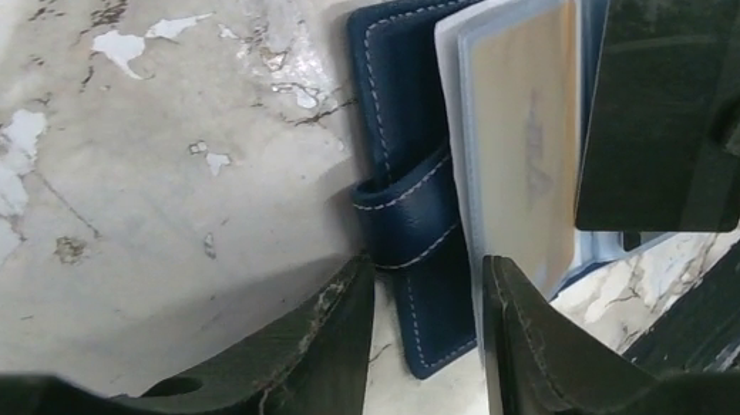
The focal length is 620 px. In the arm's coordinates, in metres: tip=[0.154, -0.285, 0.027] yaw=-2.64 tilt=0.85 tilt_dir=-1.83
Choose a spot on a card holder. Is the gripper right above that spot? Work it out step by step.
Card holder: pixel (402, 114)
Going straight down, the gripper lands at: (418, 263)
Gap right in the image ≈ -0.002 m
Gap up in the image ≈ 0.036 m
Image right, in the arm's axes = (cos(yaw), sin(yaw)) = (cos(-2.64), sin(-2.64)) = (-0.877, -0.481)
Image up, in the arm's axes = (-sin(yaw), cos(yaw)) = (0.481, -0.877)
Move = gap right * image right + gap up * image up = -0.002 * (-0.877, -0.481) + 0.036 * (0.481, -0.877) = (0.019, -0.031) m
Target = tip + move = (0.154, -0.285) + (0.019, -0.031) = (0.173, -0.316) m
Length of the move = sqrt(0.019^2 + (-0.031)^2) = 0.036 m
Lined up (within 0.02 m)? 0.036 >= 0.02, so no
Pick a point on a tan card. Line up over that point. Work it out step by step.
Tan card: pixel (521, 149)
Going straight down, the gripper lands at: (418, 263)
Gap right in the image ≈ 0.028 m
Gap up in the image ≈ 0.026 m
Image right, in the arm's axes = (cos(yaw), sin(yaw)) = (cos(-2.64), sin(-2.64)) = (-0.877, -0.481)
Image up, in the arm's axes = (-sin(yaw), cos(yaw)) = (0.481, -0.877)
Move = gap right * image right + gap up * image up = 0.028 * (-0.877, -0.481) + 0.026 * (0.481, -0.877) = (-0.012, -0.036) m
Target = tip + move = (0.154, -0.285) + (-0.012, -0.036) = (0.142, -0.321) m
Length of the move = sqrt((-0.012)^2 + (-0.036)^2) = 0.038 m
Lined up before moving (within 0.02 m)? 0.038 >= 0.02, so no
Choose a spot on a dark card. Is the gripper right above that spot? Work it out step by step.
Dark card: pixel (692, 93)
Going straight down, the gripper lands at: (418, 263)
Gap right in the image ≈ 0.080 m
Gap up in the image ≈ 0.037 m
Image right, in the arm's axes = (cos(yaw), sin(yaw)) = (cos(-2.64), sin(-2.64)) = (-0.877, -0.481)
Image up, in the arm's axes = (-sin(yaw), cos(yaw)) = (0.481, -0.877)
Move = gap right * image right + gap up * image up = 0.080 * (-0.877, -0.481) + 0.037 * (0.481, -0.877) = (-0.052, -0.071) m
Target = tip + move = (0.154, -0.285) + (-0.052, -0.071) = (0.102, -0.356) m
Length of the move = sqrt((-0.052)^2 + (-0.071)^2) = 0.088 m
Lined up (within 0.02 m)? 0.088 >= 0.02, so no
